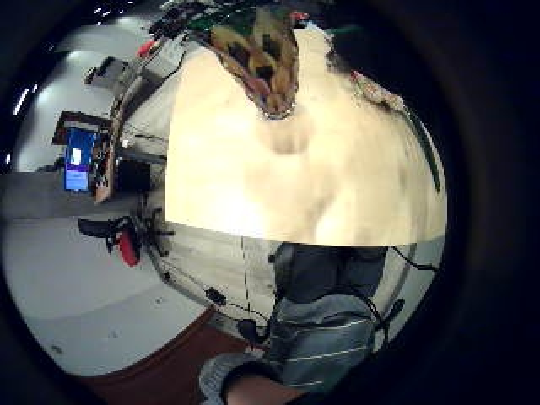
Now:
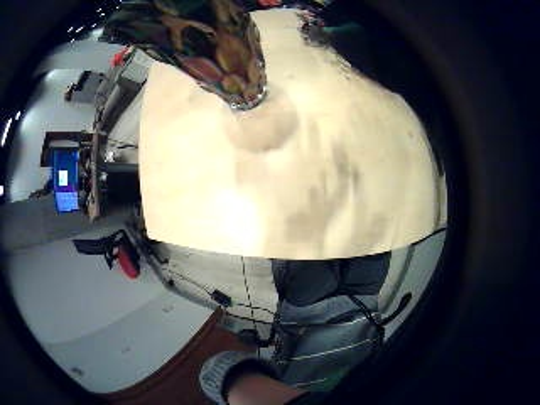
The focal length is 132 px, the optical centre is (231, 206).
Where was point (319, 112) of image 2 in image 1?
[333, 130]
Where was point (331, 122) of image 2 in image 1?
[341, 139]
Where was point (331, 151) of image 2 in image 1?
[339, 161]
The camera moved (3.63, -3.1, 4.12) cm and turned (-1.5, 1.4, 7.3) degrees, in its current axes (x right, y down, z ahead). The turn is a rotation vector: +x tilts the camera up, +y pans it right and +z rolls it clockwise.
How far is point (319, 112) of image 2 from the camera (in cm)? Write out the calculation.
In image 1: (333, 130)
Lens distortion: too large to triangulate
Estimated depth ≈ 14.3 cm
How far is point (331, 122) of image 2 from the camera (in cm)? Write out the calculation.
In image 1: (341, 139)
Lens distortion: too large to triangulate
Estimated depth ≈ 13.8 cm
